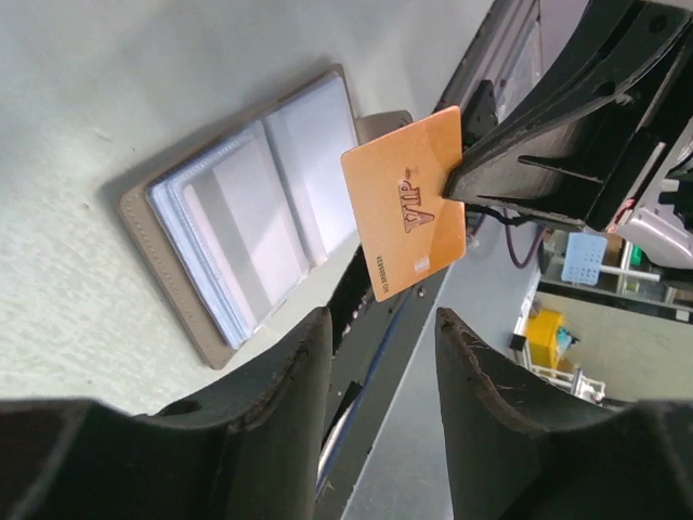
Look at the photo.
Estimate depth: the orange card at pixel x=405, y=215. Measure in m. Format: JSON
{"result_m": 0.199}
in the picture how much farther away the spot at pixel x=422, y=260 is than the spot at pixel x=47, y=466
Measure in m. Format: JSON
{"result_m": 0.187}
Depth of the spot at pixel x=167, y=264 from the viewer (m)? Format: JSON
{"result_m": 0.208}
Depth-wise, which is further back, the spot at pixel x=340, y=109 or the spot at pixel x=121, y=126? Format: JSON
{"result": "spot at pixel x=340, y=109"}
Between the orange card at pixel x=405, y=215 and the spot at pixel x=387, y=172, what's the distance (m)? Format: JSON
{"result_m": 0.024}
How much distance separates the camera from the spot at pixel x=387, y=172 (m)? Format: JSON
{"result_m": 0.183}
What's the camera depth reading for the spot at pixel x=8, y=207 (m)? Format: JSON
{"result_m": 0.161}
